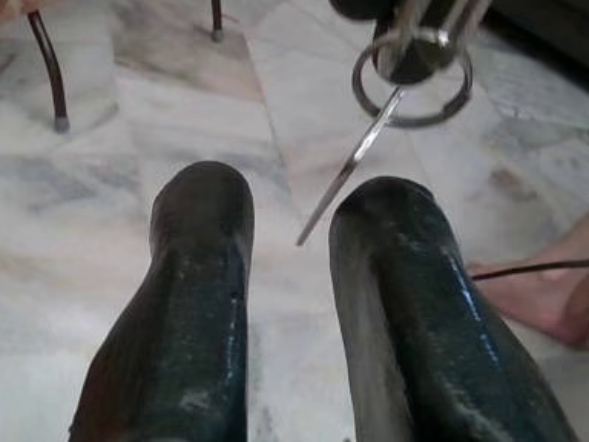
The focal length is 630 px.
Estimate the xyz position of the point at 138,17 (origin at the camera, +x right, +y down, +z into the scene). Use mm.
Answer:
(-339, -442, 1298)

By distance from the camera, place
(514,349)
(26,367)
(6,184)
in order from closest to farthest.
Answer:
(514,349), (26,367), (6,184)

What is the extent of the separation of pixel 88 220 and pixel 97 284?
11.7 cm

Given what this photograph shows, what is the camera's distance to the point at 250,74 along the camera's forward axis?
1298mm

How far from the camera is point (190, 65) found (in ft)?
4.117

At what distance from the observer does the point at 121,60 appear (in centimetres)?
119.9

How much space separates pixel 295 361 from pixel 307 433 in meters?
0.104

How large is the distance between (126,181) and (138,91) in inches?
9.10

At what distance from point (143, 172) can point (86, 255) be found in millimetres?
194

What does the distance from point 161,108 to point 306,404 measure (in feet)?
1.968

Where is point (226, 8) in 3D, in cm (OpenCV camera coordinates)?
(-16.1, -50.1, 142.0)

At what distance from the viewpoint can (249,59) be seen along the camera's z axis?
1328 mm

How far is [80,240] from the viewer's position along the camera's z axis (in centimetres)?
92.6

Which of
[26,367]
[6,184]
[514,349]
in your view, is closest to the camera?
[514,349]

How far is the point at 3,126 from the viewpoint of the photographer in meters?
1.005

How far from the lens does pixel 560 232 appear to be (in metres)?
1.399

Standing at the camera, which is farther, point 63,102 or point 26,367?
point 63,102

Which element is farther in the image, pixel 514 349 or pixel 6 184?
pixel 6 184

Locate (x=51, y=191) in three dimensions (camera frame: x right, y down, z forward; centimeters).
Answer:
(-38.9, -4.8, 95.9)

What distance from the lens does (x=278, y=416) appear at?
87.6 cm

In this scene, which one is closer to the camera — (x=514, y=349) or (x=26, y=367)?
(x=514, y=349)

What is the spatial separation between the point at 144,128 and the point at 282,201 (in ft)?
0.938

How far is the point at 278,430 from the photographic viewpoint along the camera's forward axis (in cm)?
86.4
